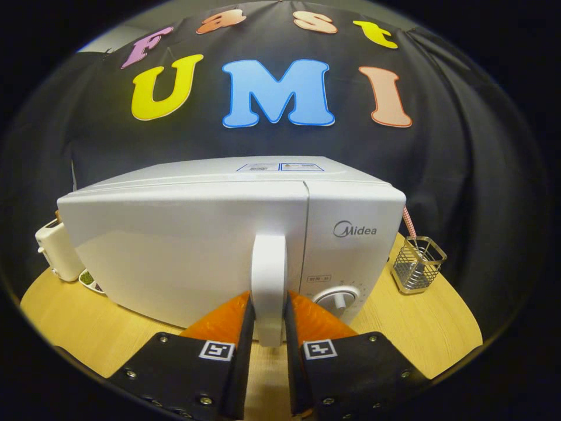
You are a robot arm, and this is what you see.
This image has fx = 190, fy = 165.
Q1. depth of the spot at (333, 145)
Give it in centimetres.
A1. 51.3 centimetres

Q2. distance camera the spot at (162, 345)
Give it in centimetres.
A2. 5.3 centimetres

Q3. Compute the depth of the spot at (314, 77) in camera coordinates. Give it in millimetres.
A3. 438 millimetres

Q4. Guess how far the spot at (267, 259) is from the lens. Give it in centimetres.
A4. 10.5 centimetres

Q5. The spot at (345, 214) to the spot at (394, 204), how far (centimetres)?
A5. 3.6 centimetres

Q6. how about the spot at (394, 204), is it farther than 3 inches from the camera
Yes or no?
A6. yes

